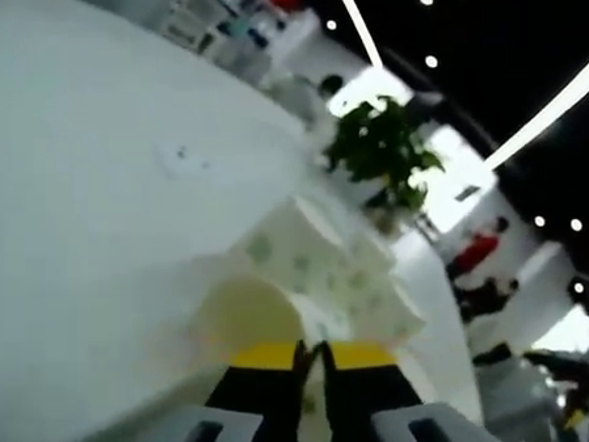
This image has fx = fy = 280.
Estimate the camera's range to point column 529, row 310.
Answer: 336.6 centimeters, roughly.
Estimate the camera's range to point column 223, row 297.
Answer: 13.5 centimeters, roughly.
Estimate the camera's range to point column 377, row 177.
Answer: 72.0 centimeters, roughly.
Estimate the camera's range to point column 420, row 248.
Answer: 127.8 centimeters, roughly.
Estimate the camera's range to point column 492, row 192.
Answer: 454.6 centimeters, roughly.
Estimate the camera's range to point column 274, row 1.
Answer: 426.4 centimeters, roughly.
